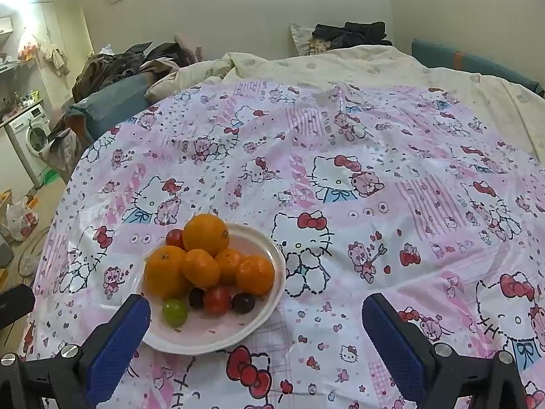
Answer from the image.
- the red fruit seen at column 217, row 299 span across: 2.9 cm
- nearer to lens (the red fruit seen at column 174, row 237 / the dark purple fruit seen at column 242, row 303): the dark purple fruit
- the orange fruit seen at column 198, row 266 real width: 4.5 cm
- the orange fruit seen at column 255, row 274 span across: 4.0 cm
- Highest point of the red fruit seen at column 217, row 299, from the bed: 1.8 cm
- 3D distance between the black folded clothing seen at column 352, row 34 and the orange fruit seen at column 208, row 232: 153.1 cm
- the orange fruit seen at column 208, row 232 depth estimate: 30.6 cm
